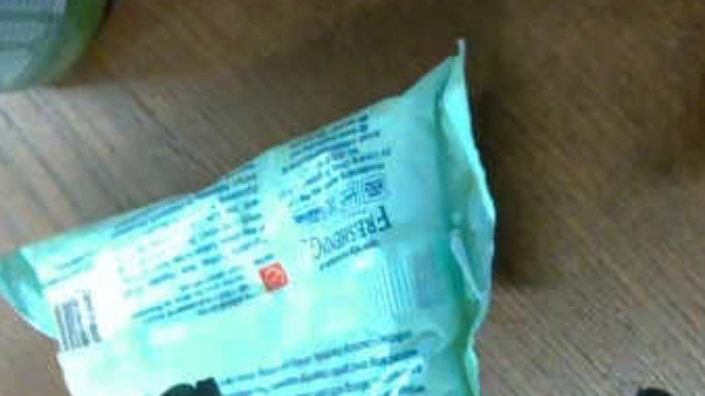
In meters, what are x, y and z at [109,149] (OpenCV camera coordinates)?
(-0.061, -0.012, 0.175)

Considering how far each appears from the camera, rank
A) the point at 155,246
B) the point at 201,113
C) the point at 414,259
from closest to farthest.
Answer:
the point at 414,259
the point at 155,246
the point at 201,113

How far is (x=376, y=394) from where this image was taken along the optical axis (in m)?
0.115

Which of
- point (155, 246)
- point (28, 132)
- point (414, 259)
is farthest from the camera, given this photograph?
point (28, 132)

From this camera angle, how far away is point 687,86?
116 millimetres

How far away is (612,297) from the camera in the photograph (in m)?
0.130

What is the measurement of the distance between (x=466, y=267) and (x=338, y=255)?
0.021 meters

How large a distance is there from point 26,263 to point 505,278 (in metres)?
0.109

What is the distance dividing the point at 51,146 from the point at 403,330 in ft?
0.386

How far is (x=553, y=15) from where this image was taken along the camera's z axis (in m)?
0.123

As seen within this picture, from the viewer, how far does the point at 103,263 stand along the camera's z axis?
14.7 centimetres

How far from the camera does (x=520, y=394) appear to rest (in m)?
0.143

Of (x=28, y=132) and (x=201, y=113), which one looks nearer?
(x=201, y=113)

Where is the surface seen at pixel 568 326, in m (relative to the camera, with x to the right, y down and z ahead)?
(0.044, 0.026, 0.135)

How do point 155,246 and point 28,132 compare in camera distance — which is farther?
point 28,132

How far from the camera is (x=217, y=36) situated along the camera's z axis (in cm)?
15.4

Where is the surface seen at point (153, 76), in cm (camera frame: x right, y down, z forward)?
(-4.7, -2.9, 16.4)

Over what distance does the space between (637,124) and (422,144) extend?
0.043 m

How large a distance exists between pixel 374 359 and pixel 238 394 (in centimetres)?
3.1

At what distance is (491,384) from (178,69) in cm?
10.1

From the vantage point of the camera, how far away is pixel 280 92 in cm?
15.1

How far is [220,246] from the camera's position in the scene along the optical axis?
0.426 feet

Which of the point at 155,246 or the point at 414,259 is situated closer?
the point at 414,259
